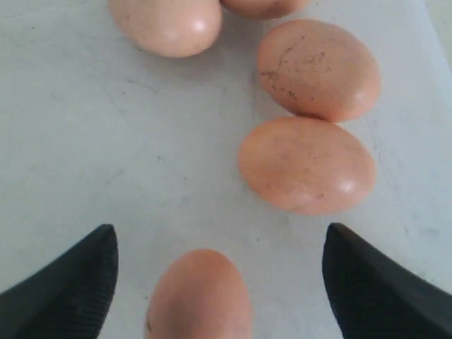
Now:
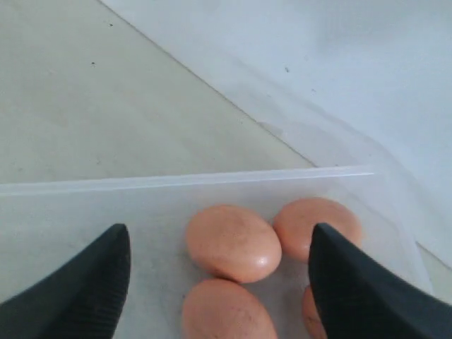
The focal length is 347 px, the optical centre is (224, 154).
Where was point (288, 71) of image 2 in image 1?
out of view
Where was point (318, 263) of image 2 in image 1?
on the gripper
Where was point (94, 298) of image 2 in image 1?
on the gripper
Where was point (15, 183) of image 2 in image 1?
out of view
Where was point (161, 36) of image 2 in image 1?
out of view
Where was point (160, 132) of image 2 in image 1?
out of view
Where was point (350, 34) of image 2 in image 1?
out of view
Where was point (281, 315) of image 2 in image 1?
[242, 87]
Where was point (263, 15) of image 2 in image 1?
out of view
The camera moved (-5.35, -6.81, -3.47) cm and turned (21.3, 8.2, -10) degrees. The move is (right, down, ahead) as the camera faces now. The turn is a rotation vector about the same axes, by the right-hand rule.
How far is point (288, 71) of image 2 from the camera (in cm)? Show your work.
Match in image 1: out of view, so can't triangulate
Estimated depth ~ 24.2 cm
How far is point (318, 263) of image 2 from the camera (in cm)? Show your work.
Match in image 1: it moves with the camera, so can't triangulate
Estimated depth ~ 11.5 cm
